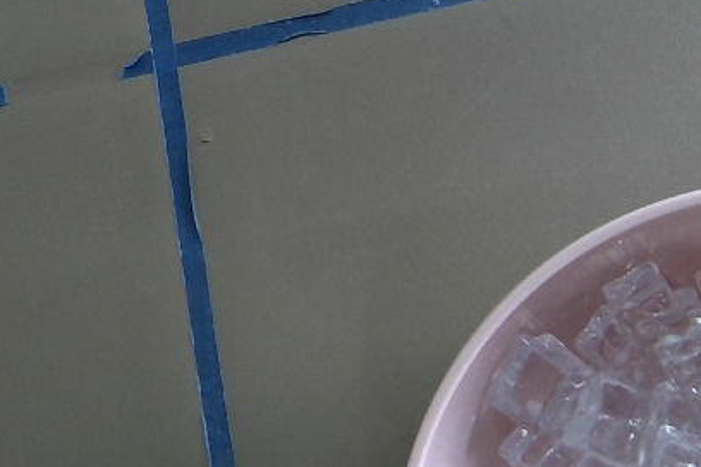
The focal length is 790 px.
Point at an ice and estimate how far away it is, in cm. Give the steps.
Pixel: (540, 364)
Opposite edges: (500, 411), (564, 347)
Apparent span = sqrt((564 - 500)^2 + (411 - 347)^2) = 91 px
Real span: about 2.9 cm
Depth = focal length * real span / apparent span = 790 * 2.9 / 91 = 25.2 cm
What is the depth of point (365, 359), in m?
0.30
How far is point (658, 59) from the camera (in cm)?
30.2
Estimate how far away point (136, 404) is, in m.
0.32
